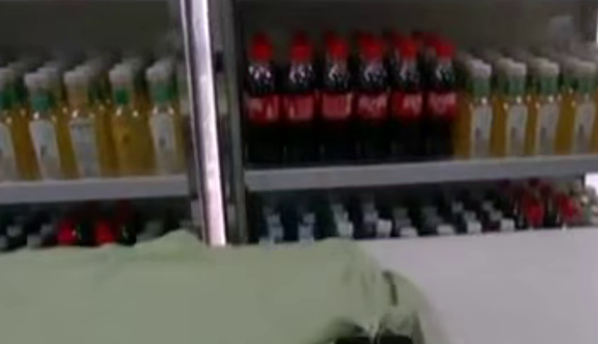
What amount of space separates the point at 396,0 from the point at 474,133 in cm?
42.5

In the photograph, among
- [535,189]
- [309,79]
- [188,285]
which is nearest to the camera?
[188,285]

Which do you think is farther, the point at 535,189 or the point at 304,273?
the point at 535,189

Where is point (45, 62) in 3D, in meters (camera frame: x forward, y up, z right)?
(1.249, 0.226, -0.525)

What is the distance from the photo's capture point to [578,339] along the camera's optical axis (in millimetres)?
398

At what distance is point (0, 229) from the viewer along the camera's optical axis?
1.30 metres

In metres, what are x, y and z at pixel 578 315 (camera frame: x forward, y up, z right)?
(0.430, -0.118, 0.231)

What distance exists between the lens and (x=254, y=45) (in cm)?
107.9

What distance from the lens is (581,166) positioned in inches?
44.10

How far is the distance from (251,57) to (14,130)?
456 millimetres

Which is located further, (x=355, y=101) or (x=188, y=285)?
(x=355, y=101)

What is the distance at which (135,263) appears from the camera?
22.26 inches

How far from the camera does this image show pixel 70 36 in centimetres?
137.1

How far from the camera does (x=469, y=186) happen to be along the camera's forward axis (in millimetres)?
1379

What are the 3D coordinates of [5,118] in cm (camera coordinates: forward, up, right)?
(109.4, 9.5, -53.2)

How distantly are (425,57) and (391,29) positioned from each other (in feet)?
0.93

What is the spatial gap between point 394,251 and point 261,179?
1.849 feet

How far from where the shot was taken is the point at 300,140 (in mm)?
1125

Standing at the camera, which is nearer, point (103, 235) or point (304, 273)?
point (304, 273)

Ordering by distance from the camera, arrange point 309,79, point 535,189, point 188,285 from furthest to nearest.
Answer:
point 535,189, point 309,79, point 188,285

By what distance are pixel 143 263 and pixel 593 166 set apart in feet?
3.16

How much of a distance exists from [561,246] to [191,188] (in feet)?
2.25

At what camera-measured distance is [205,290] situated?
503mm
